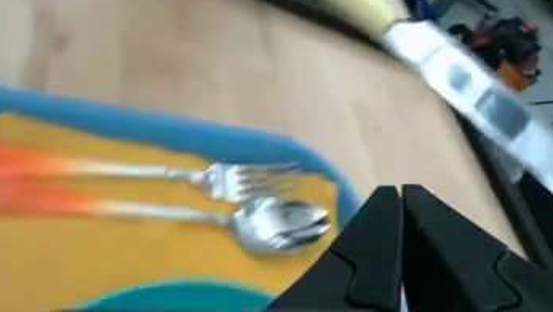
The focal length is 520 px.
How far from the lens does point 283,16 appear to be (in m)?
0.559

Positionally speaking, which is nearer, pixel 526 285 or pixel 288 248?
pixel 526 285

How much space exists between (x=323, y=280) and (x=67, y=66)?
329mm

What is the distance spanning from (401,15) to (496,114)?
0.159 ft

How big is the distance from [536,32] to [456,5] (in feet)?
3.197

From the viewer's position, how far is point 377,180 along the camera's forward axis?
0.479 m

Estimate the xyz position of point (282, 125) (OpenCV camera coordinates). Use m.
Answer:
(0.006, -0.026, 0.446)

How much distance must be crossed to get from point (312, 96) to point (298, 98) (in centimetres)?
2.0

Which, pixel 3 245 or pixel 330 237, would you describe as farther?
pixel 330 237

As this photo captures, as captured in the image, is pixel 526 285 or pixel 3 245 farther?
pixel 3 245

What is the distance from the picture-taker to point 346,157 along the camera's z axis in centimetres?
47.2

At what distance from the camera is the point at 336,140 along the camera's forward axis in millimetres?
479

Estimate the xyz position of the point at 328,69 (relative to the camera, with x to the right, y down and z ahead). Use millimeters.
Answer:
(56, -92, 546)

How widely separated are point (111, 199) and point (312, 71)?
0.917 ft

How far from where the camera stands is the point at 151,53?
407 millimetres

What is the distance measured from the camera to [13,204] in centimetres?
27.0

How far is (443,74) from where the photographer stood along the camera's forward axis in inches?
6.53

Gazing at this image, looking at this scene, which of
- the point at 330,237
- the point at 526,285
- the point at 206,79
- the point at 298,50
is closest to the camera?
the point at 526,285

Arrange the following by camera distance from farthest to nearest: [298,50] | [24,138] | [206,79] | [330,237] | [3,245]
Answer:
[298,50]
[206,79]
[330,237]
[24,138]
[3,245]

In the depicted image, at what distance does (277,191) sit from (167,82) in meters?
0.118

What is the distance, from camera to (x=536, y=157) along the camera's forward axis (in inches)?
5.90

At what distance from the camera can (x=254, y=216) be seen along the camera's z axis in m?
0.335

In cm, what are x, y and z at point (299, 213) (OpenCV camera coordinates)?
(1.6, 3.7, 34.5)
